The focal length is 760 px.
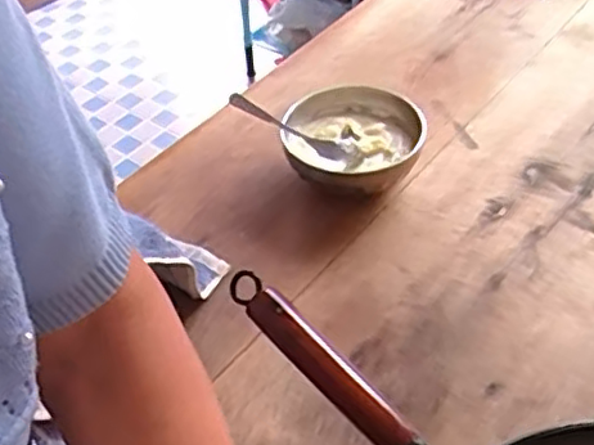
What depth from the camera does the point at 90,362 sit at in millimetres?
312

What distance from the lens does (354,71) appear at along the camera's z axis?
3.345 ft

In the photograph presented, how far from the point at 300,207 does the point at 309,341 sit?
30.1 centimetres

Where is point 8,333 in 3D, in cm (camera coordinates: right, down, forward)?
(-9.8, 3.8, 25.4)

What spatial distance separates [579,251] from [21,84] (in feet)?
2.124

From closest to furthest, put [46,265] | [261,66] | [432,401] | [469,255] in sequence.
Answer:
[46,265] < [432,401] < [469,255] < [261,66]

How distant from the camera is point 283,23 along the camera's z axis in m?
2.058

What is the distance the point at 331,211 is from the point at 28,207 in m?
0.570

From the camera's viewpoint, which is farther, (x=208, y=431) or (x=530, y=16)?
(x=530, y=16)

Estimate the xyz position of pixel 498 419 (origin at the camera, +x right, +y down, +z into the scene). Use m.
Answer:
(0.166, 0.163, 0.636)

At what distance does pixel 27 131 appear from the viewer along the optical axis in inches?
9.80

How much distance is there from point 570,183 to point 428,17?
0.376 metres

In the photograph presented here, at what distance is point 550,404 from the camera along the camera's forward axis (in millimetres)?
646

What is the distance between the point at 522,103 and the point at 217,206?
41.5cm

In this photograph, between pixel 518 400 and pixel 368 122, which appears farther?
pixel 368 122

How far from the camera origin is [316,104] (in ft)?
2.911

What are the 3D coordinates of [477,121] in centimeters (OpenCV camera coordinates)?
(21.6, -12.1, 91.5)

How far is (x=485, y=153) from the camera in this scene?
34.27 inches

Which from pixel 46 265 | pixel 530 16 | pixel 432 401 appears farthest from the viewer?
pixel 530 16

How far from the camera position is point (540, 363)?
674mm

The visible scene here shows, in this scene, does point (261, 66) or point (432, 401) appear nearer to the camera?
point (432, 401)

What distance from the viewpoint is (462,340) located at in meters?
0.694

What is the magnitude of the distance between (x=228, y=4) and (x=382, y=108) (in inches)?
70.78
